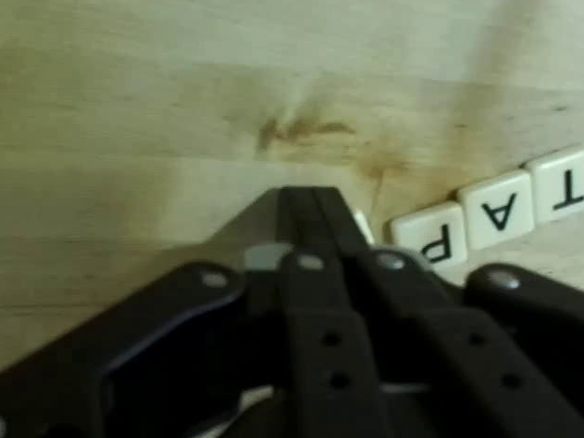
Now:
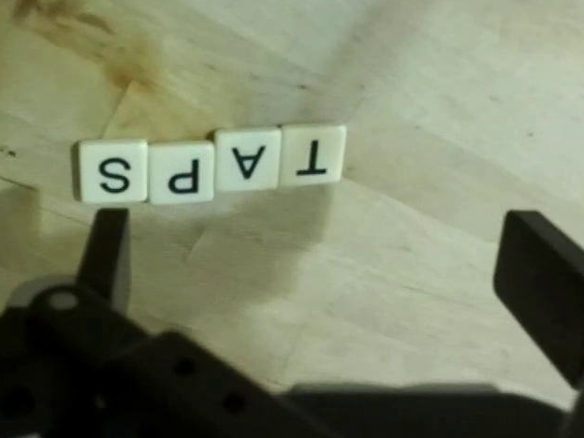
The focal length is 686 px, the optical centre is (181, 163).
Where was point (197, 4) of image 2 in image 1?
[432, 71]
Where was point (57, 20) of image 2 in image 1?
[298, 140]
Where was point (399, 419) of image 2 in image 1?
on the gripper
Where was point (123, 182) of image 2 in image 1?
hidden
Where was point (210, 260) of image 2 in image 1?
hidden
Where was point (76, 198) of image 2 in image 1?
hidden
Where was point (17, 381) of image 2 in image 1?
on the gripper
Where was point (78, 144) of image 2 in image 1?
hidden
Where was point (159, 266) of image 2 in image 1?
hidden
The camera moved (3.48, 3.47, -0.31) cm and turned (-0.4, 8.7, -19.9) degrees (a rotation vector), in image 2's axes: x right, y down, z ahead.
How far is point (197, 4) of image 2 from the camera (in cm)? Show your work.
Match in image 1: (432, 71)
Lens distortion: small
With the camera's turn undone = (432, 71) rotated by (0.4, -8.7, 19.9) degrees = (337, 140)
Shift in x = 337 - 197 = 140 px
Pixels from centre = 337 - 181 = 156 px
Depth = (focal length · move right - pixels from centre · move ahead) / shift = (686 · 3.48 - 156 · (-0.31)) / 140 = (2387.28 - (-48.36)) / 140 = 2435.64 / 140 = 17.4 cm
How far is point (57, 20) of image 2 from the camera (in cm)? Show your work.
Match in image 1: (298, 140)
Lens distortion: small
With the camera's turn undone = (298, 140) rotated by (0.4, -8.7, 19.9) degrees = (196, 158)
Shift in x = 196 - 57 = 139 px
Pixels from centre = 196 - 181 = 15 px
Depth = (focal length · move right - pixels from centre · move ahead) / shift = (686 · 3.48 - 15 · (-0.31)) / 139 = (2387.28 - (-4.65)) / 139 = 2391.93 / 139 = 17.2 cm
